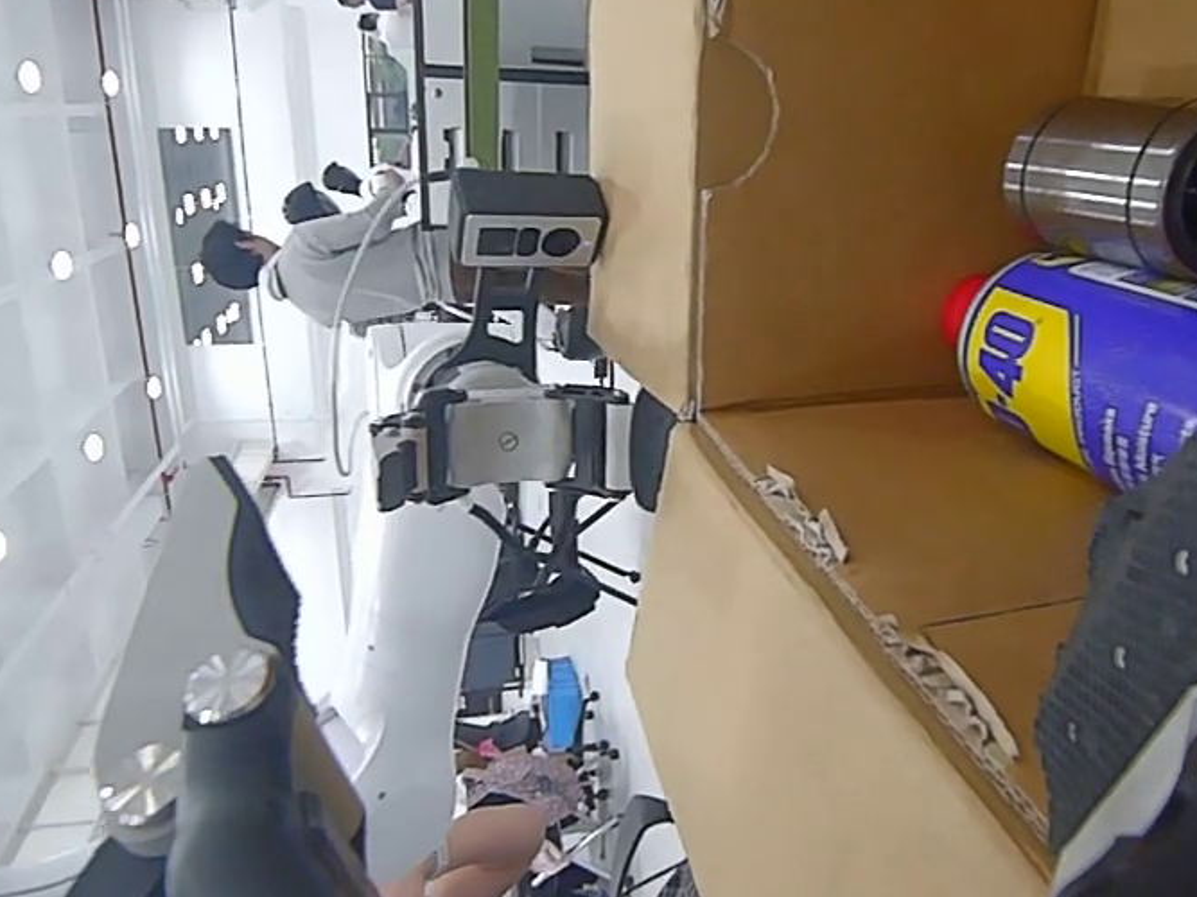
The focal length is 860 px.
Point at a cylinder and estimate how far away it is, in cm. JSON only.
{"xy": [1179, 173], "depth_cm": 22.4}
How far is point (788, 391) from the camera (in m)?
0.318
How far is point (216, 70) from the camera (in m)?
6.265
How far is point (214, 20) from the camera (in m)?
6.192
